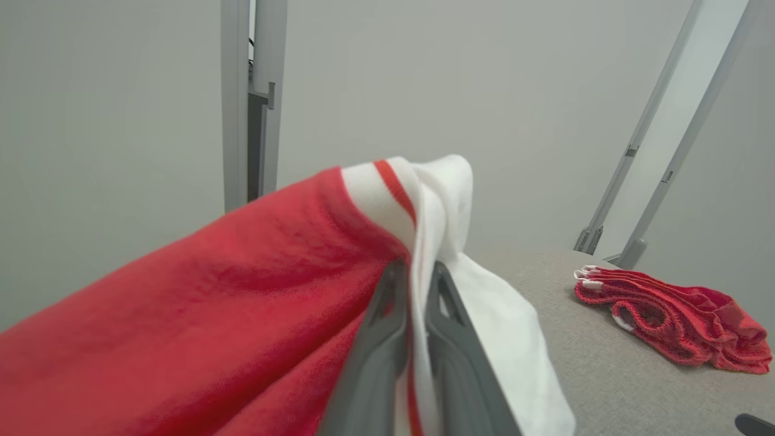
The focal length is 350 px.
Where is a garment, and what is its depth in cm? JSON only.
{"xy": [689, 321], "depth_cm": 32.3}
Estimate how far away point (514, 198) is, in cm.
82.0
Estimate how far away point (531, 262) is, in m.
0.480
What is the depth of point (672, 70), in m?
0.882
